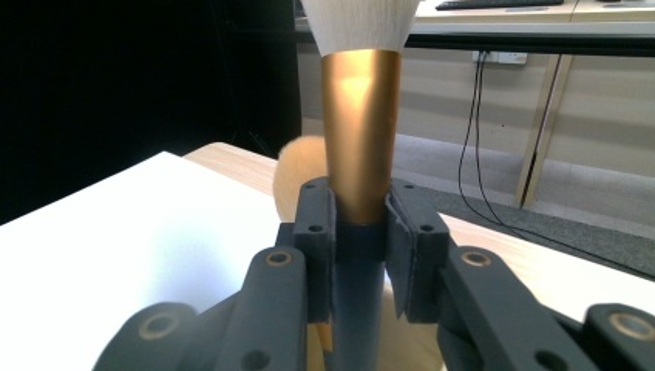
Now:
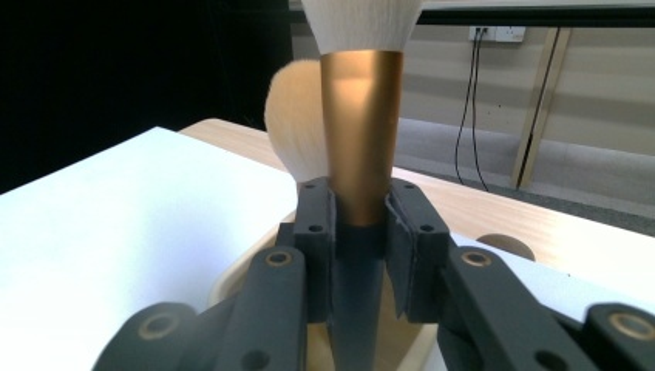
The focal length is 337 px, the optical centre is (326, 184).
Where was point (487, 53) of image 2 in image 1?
[490, 74]
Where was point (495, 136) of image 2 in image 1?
[498, 155]
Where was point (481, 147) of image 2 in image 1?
[484, 165]
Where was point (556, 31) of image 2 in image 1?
[558, 55]
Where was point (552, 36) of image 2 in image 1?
[554, 59]
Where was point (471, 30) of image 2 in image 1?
[475, 51]
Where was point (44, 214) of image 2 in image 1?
[52, 241]
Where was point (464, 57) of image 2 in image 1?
[467, 78]
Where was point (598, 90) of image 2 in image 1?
[601, 112]
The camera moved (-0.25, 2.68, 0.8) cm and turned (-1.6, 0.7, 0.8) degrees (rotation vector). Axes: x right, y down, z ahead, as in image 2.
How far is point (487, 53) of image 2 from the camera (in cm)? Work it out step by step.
In image 1: (490, 74)
Lens distortion: small
Without the rotation = (490, 74) rotated by (1.6, -0.7, -0.8) degrees = (485, 62)
Parallax in y = 62 - 53 = 9 px, too small to triangulate
Depth by eye ≈ 117.3 cm
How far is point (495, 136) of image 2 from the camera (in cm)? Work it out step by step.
In image 1: (498, 155)
Lens distortion: small
Without the rotation = (498, 155) rotated by (1.6, -0.7, -0.8) degrees = (493, 143)
Parallax in y = 143 - 136 = 7 px, too small to triangulate
Depth by eye ≈ 133.1 cm
